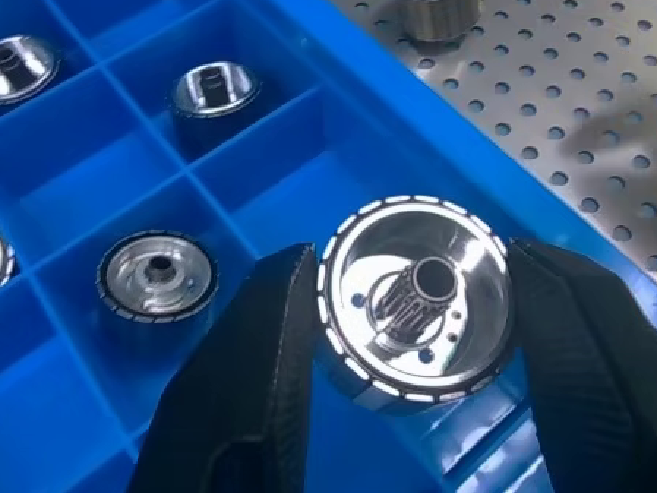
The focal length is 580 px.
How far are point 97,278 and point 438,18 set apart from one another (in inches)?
7.20

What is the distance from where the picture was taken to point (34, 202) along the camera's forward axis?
0.724 ft

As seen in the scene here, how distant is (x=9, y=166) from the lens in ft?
0.68

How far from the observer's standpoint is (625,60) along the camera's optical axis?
0.826ft

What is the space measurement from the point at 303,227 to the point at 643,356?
0.15 m

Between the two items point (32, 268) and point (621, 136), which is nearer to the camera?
point (32, 268)

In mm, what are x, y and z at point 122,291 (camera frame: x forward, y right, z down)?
(173, -61, 13)

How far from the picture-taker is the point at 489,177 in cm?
14.6

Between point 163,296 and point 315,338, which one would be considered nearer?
point 315,338

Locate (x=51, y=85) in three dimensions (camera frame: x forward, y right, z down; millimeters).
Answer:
(220, -106, -62)

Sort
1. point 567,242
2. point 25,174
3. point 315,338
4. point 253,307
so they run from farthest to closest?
point 25,174 > point 567,242 > point 315,338 > point 253,307

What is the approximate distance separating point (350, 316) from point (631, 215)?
0.16 metres

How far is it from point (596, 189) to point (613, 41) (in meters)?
0.09

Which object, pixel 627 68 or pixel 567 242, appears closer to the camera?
pixel 567 242

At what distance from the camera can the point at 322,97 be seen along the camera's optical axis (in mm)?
199

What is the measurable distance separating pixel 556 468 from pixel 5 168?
20.2 cm

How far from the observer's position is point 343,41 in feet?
0.59

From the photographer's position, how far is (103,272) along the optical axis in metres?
0.17

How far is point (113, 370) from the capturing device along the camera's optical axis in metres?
0.18

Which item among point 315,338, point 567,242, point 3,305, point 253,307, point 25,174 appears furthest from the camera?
point 25,174

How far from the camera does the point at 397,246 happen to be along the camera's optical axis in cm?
11.1

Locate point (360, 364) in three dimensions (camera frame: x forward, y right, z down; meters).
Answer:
(0.099, 0.006, 0.020)

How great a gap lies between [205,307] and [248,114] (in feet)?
0.26
